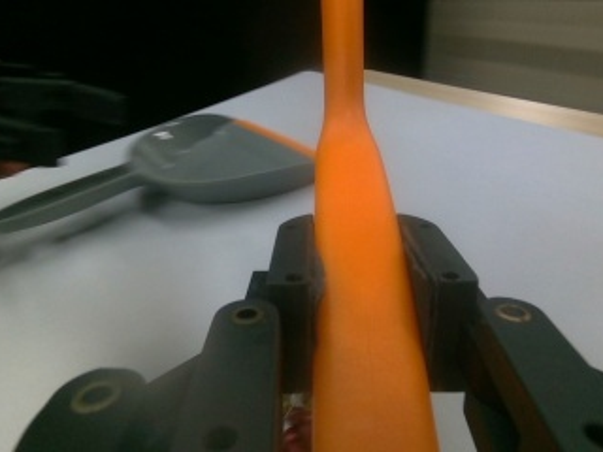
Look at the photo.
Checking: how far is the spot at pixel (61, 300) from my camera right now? 10 in
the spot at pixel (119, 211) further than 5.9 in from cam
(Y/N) Y
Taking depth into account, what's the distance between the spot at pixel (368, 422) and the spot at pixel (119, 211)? 13 in
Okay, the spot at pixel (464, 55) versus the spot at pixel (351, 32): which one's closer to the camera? the spot at pixel (351, 32)
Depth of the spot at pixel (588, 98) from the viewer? 49 in
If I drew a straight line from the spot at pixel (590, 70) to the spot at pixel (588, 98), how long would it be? 3 in
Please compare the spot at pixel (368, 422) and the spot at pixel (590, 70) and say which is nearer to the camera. the spot at pixel (368, 422)
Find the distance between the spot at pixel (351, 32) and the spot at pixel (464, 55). 63 in
